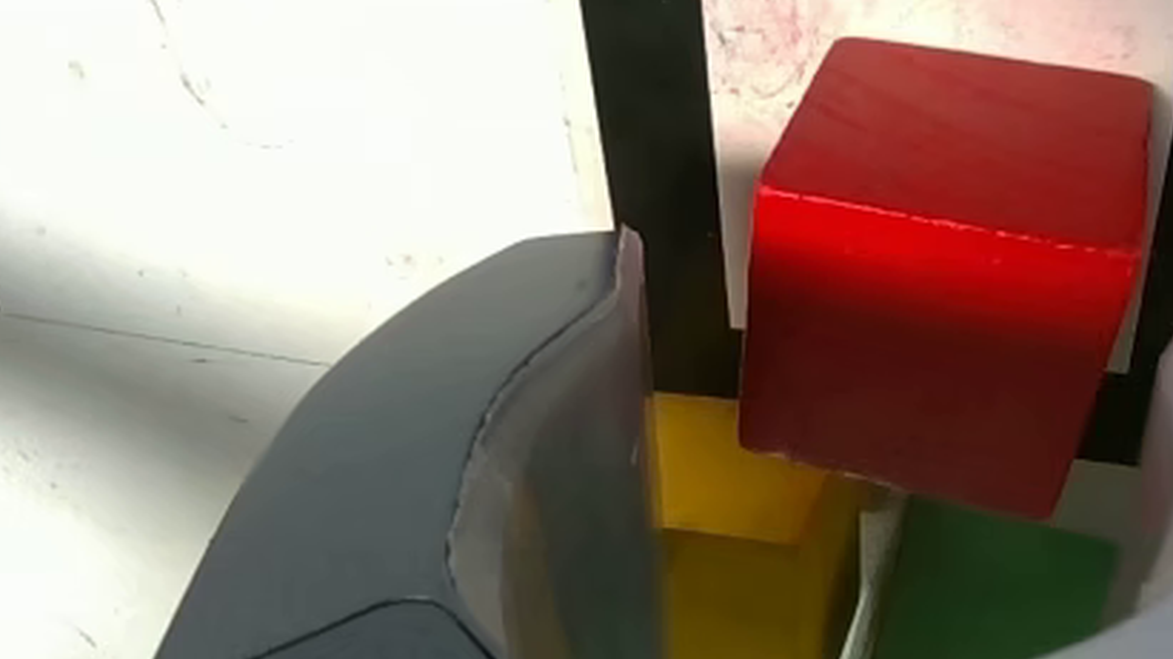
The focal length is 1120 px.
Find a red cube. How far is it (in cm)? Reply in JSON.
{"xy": [954, 201], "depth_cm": 11.7}
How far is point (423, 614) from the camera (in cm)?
7.5
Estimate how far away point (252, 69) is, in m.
0.187
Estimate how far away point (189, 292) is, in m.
0.230
